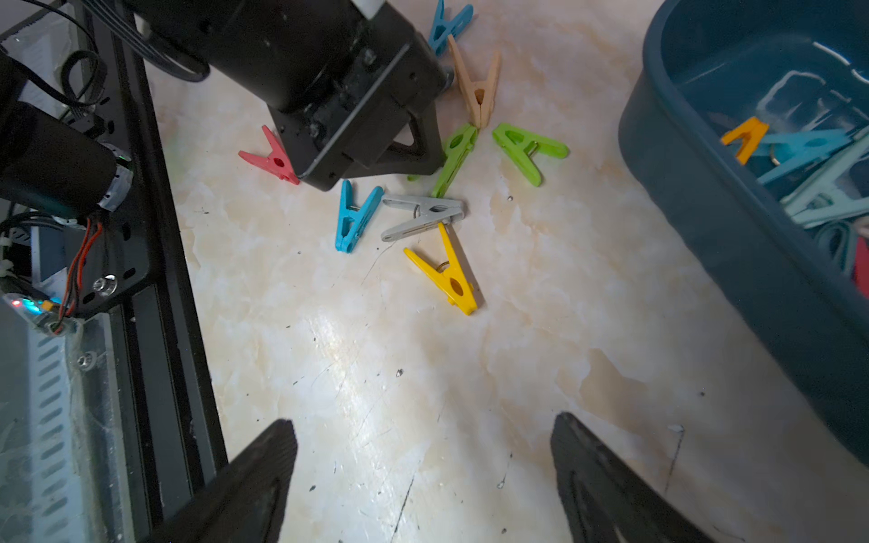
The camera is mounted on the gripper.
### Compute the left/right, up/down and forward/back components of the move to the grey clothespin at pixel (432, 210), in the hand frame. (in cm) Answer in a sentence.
The move that takes the tool tip to the grey clothespin at pixel (432, 210), in its own frame, is 0.3cm right, 2.7cm up and 13.6cm forward.

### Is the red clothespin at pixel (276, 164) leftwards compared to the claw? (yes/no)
yes

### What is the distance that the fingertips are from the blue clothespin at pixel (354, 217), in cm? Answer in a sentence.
The distance separating the blue clothespin at pixel (354, 217) from the fingertips is 14.7cm.

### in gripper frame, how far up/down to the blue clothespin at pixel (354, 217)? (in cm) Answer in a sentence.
The up/down offset of the blue clothespin at pixel (354, 217) from the tool axis, in gripper coordinates, is 2.1cm up.

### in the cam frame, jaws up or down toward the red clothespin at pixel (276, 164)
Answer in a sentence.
In the wrist camera image, pointing straight at the red clothespin at pixel (276, 164) requires the gripper to move up.

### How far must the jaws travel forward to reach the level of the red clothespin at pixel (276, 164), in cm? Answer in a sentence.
The remaining forward travel before the fingers are even with the red clothespin at pixel (276, 164) is 17.8cm.

